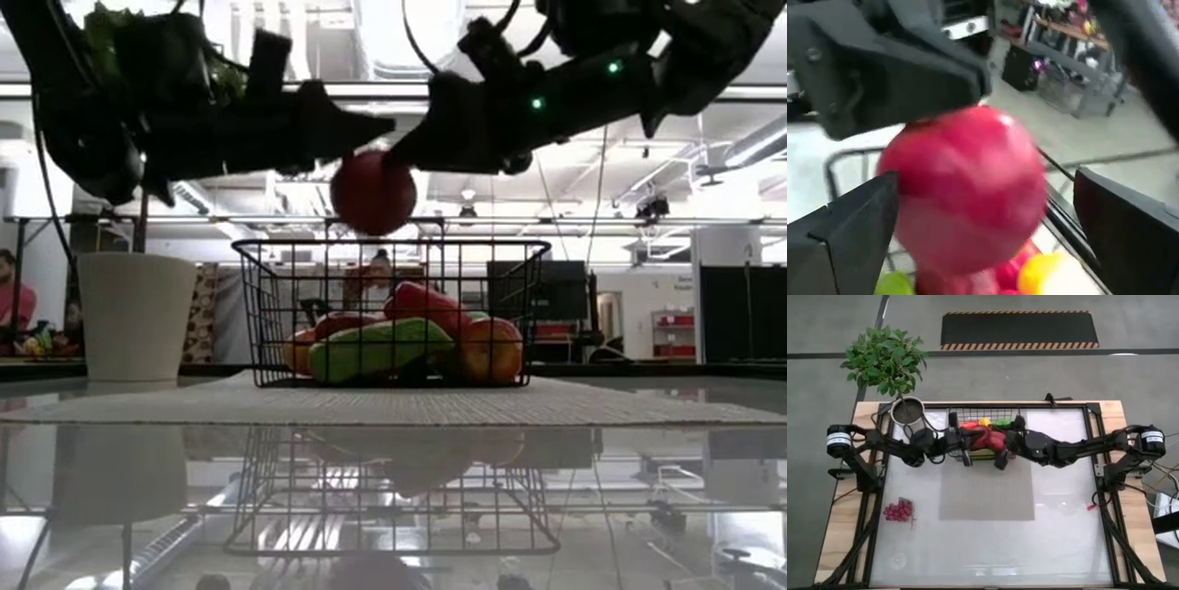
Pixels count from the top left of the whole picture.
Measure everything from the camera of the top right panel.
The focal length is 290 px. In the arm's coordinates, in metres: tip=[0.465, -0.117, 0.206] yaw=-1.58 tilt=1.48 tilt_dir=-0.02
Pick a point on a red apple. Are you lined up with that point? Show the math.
Red apple: at (964, 186)
Where the gripper would land, going straight down: (994, 186)
Error right in the picture ≈ -0.012 m
Error up in the picture ≈ -0.006 m
Picture right, in the arm's axes = (cos(yaw), sin(yaw)) = (cos(-1.58), sin(-1.58)) = (-0.009, -1.000)
Picture up, in the arm's axes = (-sin(yaw), cos(yaw)) = (1.000, -0.009)
Move = error right × picture right + error up × picture up = -0.012 × (-0.009, -1.000) + (-0.006) × (1.000, -0.009) = (-0.006, 0.012) m
Goal = tip + move = (0.465, -0.117) + (-0.006, 0.012) = (0.459, -0.105) m
Length of the move = √((-0.006)² + 0.012²) = 0.013 m
Lined up (within 0.02 m)? 0.013 < 0.02, so yes
